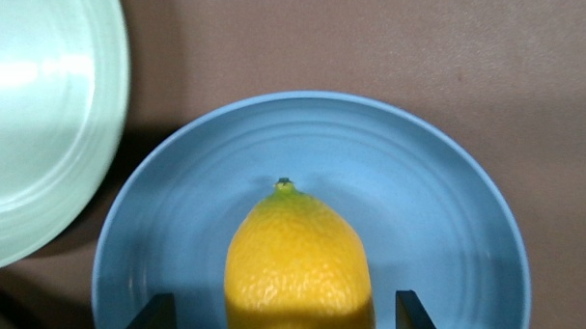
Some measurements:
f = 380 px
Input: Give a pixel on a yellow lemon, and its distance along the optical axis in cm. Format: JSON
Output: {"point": [297, 289], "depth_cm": 12.8}
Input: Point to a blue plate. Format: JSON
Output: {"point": [434, 217]}
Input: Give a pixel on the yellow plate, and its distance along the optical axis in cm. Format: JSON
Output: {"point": null, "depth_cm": null}
